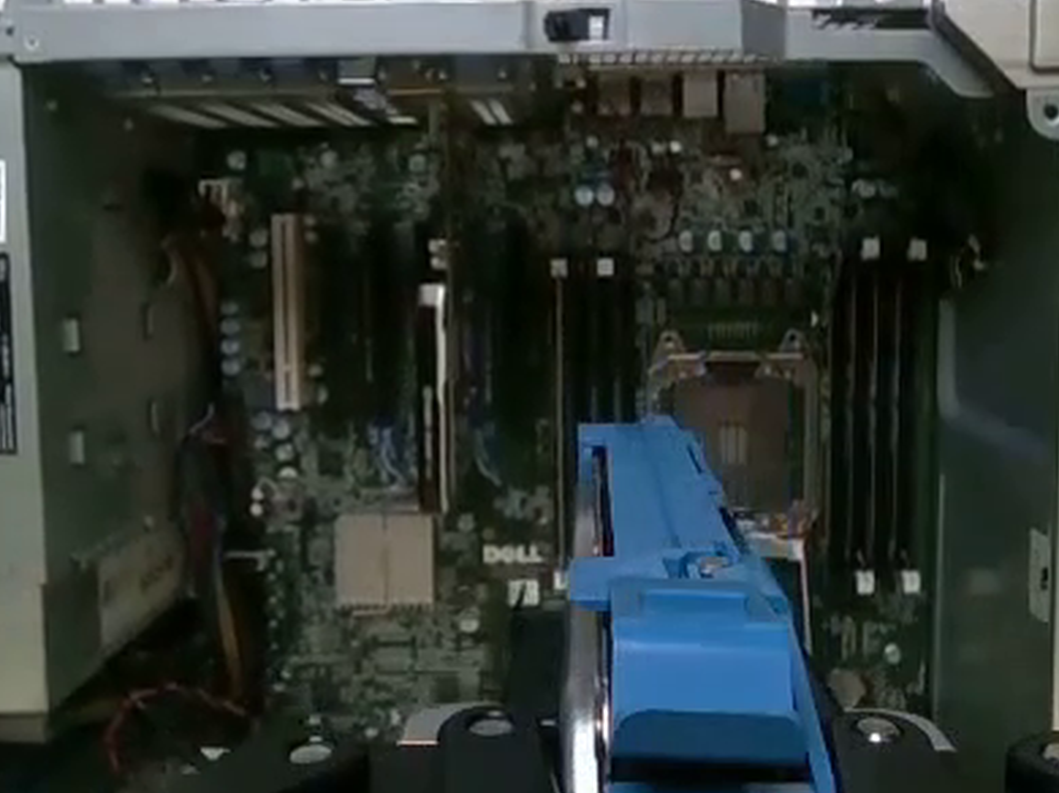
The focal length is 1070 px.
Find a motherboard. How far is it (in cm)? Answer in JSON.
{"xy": [452, 283], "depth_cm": 41.4}
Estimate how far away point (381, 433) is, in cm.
47.5
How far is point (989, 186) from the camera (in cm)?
41.7
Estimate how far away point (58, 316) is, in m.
0.350
